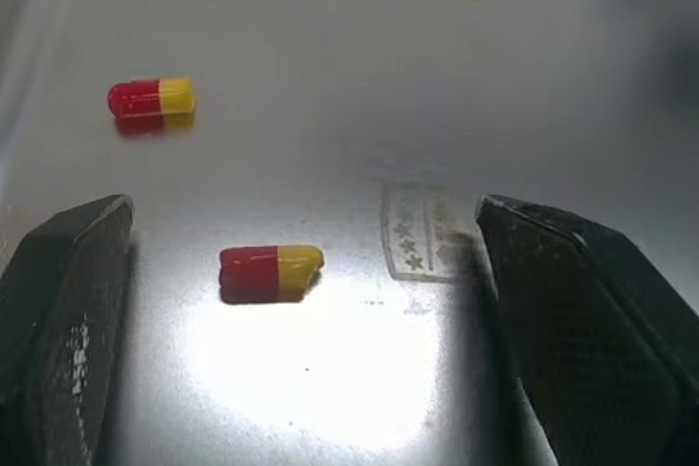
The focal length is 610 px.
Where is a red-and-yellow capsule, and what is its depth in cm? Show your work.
Position in the image: (169, 95)
Edges: (107, 101), (193, 95)
Apparent span = √((193 − 107)² + (101 − 95)²) = 86 px
True span ≈ 1.7 cm
Distance from the camera = focal length × true span / apparent span = 610 × 1.7 / 86 = 12.1 cm
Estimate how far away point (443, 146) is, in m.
0.121
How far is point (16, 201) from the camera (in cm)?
11.2
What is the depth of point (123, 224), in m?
0.101
